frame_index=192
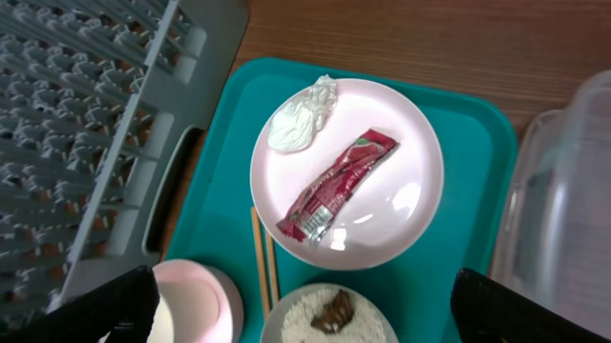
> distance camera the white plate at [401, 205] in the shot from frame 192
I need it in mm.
roughly 287 millimetres
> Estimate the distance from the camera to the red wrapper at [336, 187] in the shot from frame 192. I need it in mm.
roughly 296 millimetres
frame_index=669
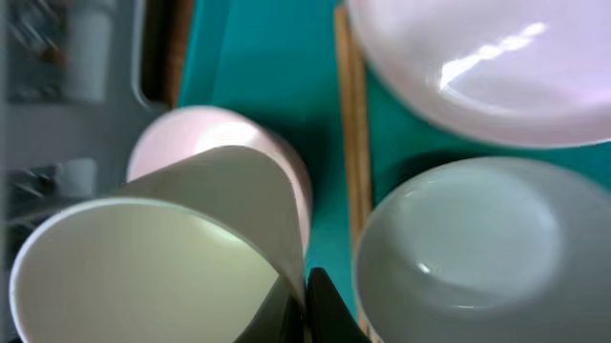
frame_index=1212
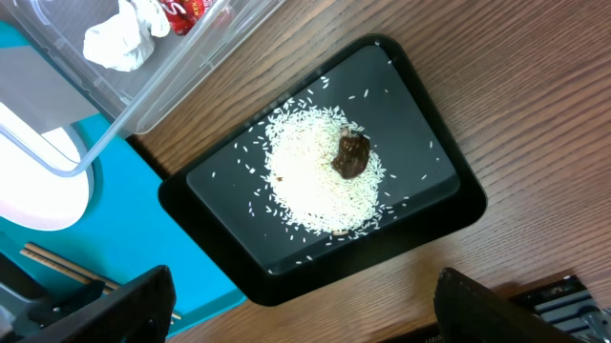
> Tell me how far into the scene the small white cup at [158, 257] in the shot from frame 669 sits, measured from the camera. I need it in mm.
roughly 117 millimetres
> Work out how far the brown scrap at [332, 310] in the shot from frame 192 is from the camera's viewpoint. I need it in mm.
roughly 269 millimetres
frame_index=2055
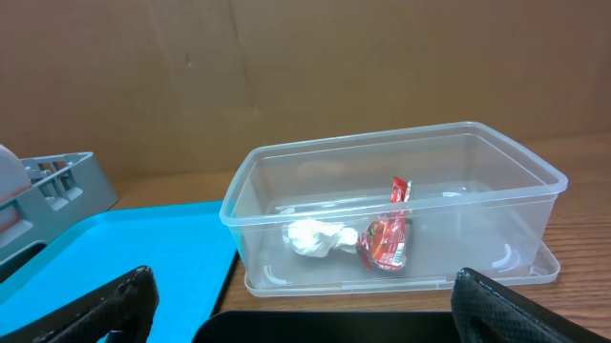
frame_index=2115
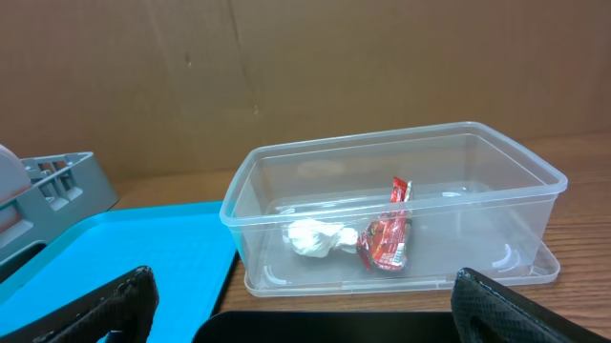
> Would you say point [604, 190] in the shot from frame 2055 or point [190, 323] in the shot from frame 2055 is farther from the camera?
point [604, 190] in the shot from frame 2055
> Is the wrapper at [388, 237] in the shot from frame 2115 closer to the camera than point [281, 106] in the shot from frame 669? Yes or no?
no
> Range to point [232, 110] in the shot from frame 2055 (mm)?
roughly 605 millimetres
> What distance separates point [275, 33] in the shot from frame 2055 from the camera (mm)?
roughly 536 millimetres
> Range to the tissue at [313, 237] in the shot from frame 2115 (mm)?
roughly 300 millimetres
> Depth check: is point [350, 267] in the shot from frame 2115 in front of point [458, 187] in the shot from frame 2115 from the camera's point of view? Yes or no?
yes
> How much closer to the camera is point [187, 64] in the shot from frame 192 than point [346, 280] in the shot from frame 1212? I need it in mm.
56 millimetres
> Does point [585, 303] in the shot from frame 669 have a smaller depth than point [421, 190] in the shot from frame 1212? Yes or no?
yes
